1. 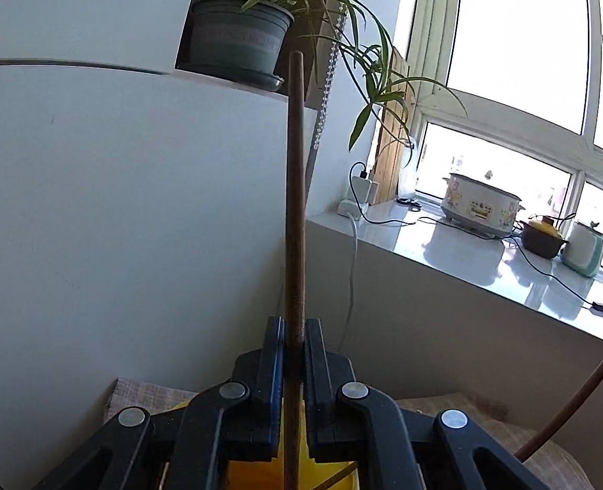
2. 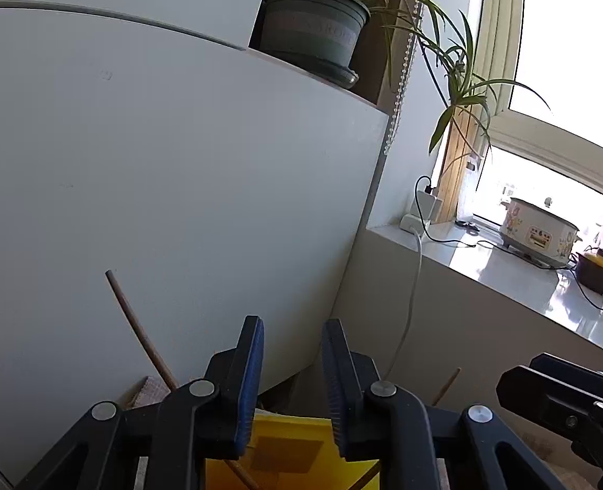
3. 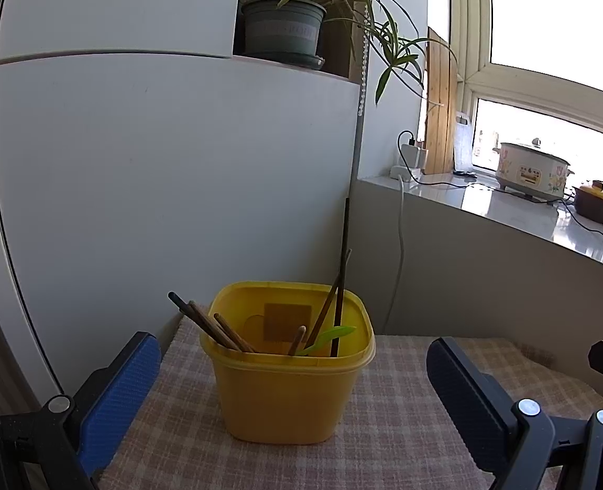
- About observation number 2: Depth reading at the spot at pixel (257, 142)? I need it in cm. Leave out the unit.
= 31.7
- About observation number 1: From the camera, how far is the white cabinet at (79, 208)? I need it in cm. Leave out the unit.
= 23.9
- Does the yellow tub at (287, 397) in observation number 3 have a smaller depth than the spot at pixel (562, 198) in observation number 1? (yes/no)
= Yes
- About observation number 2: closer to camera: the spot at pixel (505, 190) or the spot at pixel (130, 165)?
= spot at pixel (130, 165)
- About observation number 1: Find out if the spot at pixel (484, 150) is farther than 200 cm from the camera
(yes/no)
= No
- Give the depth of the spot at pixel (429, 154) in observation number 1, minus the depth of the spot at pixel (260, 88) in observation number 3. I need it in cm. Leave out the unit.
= 75.7
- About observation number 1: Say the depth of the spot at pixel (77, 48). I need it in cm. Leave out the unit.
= 17.5
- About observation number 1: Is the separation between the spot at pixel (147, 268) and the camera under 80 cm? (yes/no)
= Yes
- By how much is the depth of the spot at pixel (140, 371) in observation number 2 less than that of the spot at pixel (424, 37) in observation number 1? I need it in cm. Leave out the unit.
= 68.2
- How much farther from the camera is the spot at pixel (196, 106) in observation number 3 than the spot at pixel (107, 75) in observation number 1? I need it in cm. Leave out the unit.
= 16.1
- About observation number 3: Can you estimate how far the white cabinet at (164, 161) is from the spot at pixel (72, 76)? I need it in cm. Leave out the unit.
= 16.2
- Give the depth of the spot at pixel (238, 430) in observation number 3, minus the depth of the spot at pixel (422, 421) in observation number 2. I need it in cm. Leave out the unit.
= 21.3
